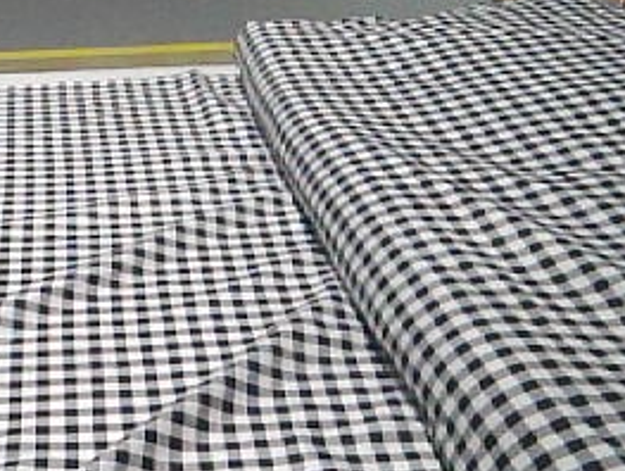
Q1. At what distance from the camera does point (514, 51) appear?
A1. 1.31 m

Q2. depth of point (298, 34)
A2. 1.39 m

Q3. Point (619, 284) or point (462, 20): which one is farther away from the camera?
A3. point (462, 20)

